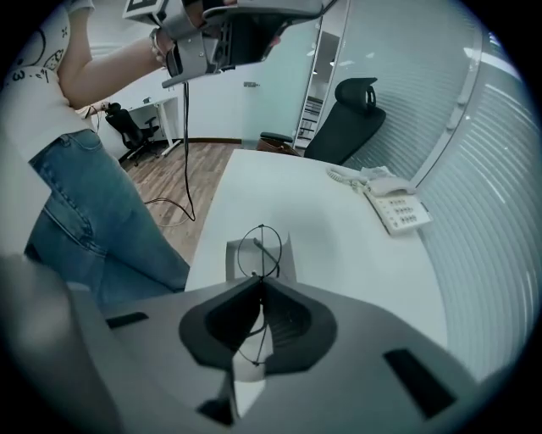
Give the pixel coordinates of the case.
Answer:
(238, 258)

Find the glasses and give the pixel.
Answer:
[260,252]

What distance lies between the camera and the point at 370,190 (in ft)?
0.94

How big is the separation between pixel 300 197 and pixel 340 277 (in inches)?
6.76

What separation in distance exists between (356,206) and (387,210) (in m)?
0.08

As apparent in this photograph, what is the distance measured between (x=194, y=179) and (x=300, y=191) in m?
1.52

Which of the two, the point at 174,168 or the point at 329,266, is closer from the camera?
the point at 329,266

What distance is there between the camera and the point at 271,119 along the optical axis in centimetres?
174.6

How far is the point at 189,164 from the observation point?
154.0 cm

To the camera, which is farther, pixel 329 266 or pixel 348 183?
pixel 348 183

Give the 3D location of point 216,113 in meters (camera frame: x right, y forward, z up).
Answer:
(-0.841, 1.624, 1.642)

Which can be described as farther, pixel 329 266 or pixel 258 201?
pixel 258 201

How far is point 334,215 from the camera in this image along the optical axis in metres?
0.25

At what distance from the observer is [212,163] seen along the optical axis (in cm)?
159.7

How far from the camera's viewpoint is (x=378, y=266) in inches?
7.22

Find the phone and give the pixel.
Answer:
(398, 207)

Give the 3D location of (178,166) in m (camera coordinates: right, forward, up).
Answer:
(-1.262, 1.490, 0.690)

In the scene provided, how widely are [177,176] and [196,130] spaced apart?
106.1 centimetres

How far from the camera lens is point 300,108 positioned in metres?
1.63

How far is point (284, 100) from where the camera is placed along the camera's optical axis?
1526mm
